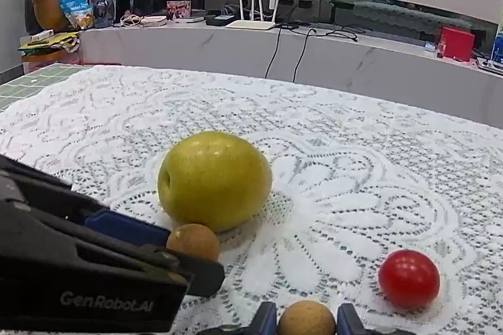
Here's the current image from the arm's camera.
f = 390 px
**Question:** Sweeping your eyes across the image from left to right, which do you reach first, the small brown fruit seen at 193,241 or the red cherry tomato seen at 409,279?
**Answer:** The small brown fruit

**Question:** If the red cherry tomato seen at 409,279 were shoved sideways into the small brown fruit seen at 193,241, which side of the red cherry tomato seen at 409,279 would take the hit, left or right, as the camera sees it?
**Answer:** Left

**Question:** If the picture were flipped upside down, would the red cherry tomato seen at 409,279 be below the large yellow-green pear seen at 215,181?
**Answer:** No

**Question:** When a scanner sweeps this picture from top to bottom, does it reach the large yellow-green pear seen at 215,181 later than the red cherry tomato seen at 409,279?
**Answer:** No

